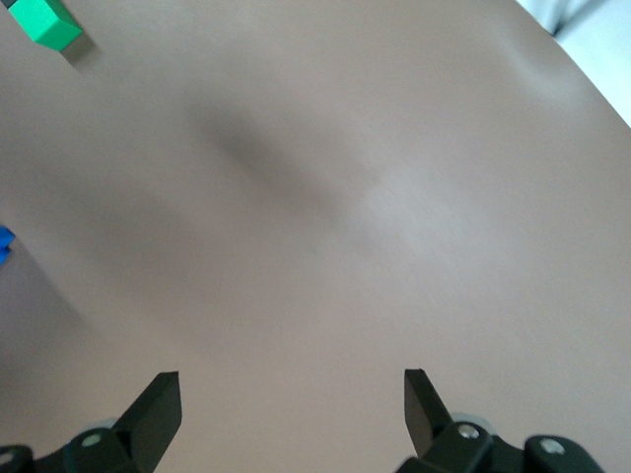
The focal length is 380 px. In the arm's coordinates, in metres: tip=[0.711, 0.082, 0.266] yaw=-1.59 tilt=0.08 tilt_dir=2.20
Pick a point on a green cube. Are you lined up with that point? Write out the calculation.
Green cube: pixel (46, 22)
Where the gripper would land: (321, 252)
Error right in the image ≈ -0.257 m
Error up in the image ≈ 0.232 m
Image right, in the arm's axes = (cos(yaw), sin(yaw)) = (cos(-1.59), sin(-1.59)) = (-0.019, -1.000)
Image up, in the arm's axes = (-sin(yaw), cos(yaw)) = (1.000, -0.019)
Move = error right × image right + error up × image up = -0.257 × (-0.019, -1.000) + 0.232 × (1.000, -0.019) = (0.237, 0.253) m
New position = tip + move = (0.711, 0.082) + (0.237, 0.253) = (0.948, 0.335) m
Length of the move = √(0.237² + 0.253²) = 0.347 m
Lined up (within 0.02 m)? 0.347 ≥ 0.02, so no
